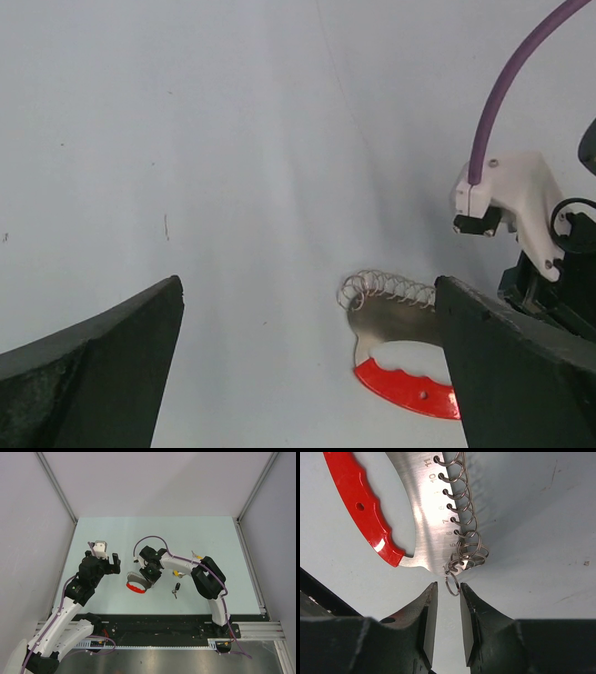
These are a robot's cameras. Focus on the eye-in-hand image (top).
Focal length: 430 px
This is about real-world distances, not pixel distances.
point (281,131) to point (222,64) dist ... 0.099 m
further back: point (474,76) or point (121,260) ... point (474,76)
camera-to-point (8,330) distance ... 0.348 m
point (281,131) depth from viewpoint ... 0.427 m
